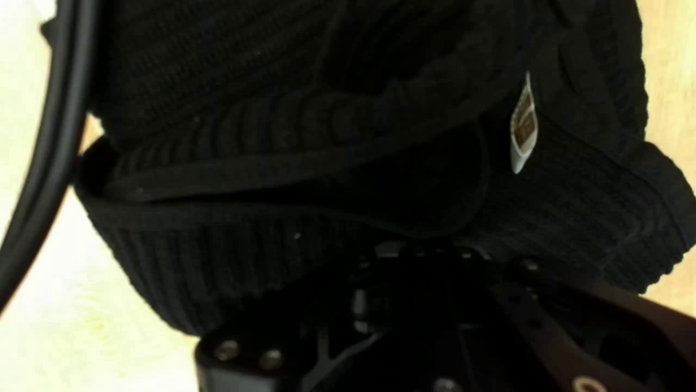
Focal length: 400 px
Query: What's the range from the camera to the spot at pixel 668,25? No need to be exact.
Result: 190 millimeters
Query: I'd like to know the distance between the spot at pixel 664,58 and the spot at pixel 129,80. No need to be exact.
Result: 239 millimeters
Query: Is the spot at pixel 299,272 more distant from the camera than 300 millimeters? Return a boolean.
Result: false
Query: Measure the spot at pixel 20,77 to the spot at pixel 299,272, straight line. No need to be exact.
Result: 120 millimeters
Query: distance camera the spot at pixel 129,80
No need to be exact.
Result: 136 millimeters
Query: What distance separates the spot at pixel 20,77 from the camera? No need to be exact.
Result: 140 millimeters
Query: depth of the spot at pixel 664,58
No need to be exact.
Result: 196 millimeters
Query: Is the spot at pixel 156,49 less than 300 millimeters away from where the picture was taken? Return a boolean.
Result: true
